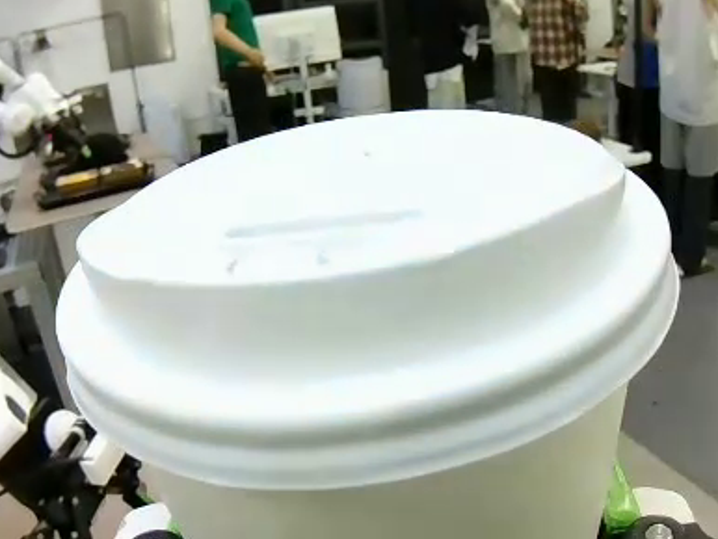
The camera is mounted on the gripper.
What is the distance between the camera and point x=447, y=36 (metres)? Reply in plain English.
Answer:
4.35m or so.
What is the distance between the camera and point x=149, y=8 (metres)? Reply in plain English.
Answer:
5.80m or so.
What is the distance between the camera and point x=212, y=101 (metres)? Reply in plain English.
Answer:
6.30m or so.
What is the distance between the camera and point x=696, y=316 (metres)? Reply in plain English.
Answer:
2.79m or so.
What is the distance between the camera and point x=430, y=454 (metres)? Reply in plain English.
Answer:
0.06m or so.
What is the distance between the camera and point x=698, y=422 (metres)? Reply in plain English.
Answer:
2.14m or so.
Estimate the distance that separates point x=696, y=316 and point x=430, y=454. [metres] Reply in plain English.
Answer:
approx 3.13m
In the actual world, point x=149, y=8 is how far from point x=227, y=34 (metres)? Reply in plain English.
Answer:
I'd say 2.28m.
